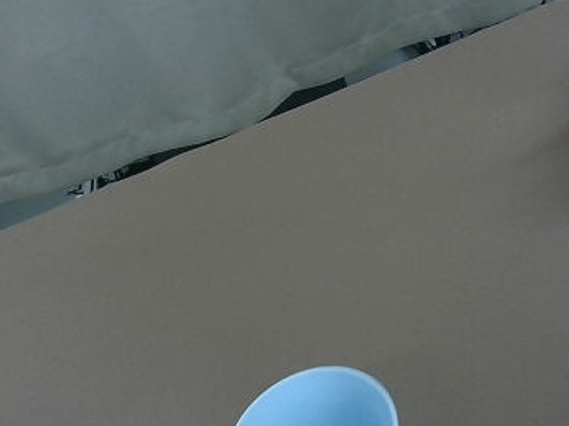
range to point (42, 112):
126 cm
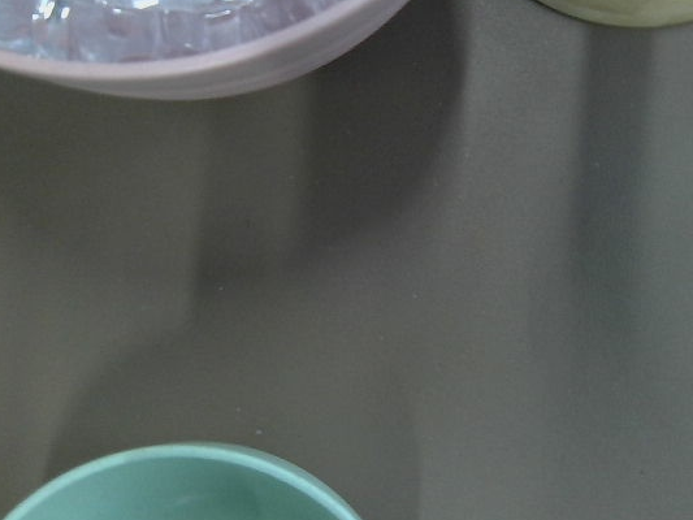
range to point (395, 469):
22 cm
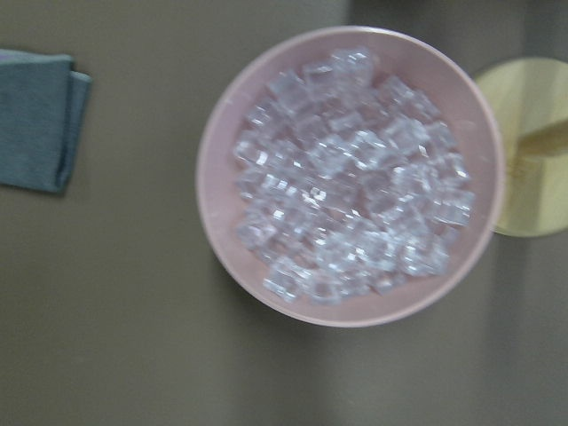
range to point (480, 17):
35 cm
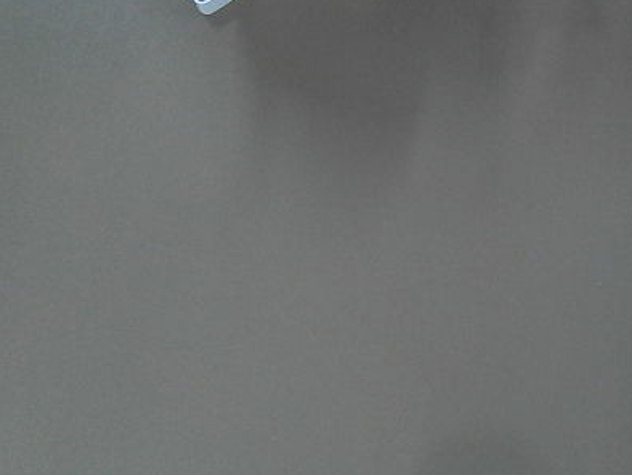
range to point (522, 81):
41 cm
